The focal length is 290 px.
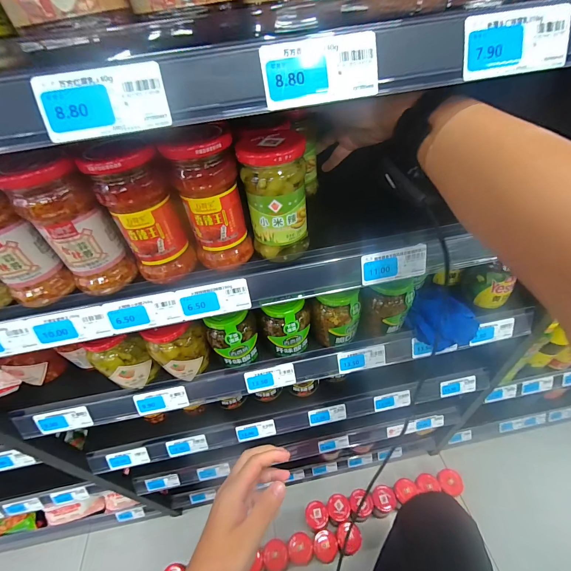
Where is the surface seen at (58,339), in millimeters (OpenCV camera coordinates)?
(-260, 62, 333)

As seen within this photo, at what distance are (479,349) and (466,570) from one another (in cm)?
40.2

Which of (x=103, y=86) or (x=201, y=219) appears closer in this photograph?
(x=103, y=86)

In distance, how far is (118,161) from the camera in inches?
9.58

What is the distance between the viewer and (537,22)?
20.8 cm

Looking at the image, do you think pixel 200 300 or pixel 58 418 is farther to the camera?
pixel 58 418

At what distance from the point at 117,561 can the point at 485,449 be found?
120.2 centimetres

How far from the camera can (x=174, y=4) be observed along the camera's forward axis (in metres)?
0.184

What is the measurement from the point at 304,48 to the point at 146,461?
732 millimetres

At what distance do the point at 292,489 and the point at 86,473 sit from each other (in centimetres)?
63.2

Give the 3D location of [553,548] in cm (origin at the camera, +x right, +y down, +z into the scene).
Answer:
(67.2, 65.8, 72.8)

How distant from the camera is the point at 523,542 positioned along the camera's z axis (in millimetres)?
779

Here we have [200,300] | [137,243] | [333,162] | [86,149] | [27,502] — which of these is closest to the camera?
[86,149]

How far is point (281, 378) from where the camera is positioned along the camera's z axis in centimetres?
47.8

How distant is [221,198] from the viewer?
278 mm

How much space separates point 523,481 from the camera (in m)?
0.796

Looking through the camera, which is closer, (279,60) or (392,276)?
(279,60)

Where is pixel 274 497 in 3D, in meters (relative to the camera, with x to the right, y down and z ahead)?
(-0.011, 0.215, 0.295)

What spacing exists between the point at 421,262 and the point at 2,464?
794mm

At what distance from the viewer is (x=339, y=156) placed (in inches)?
15.18

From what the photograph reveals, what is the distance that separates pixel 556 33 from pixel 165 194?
333 millimetres

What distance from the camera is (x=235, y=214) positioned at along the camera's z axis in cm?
29.8

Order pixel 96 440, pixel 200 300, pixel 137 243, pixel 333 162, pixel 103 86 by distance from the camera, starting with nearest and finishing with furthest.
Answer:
pixel 103 86, pixel 137 243, pixel 200 300, pixel 333 162, pixel 96 440
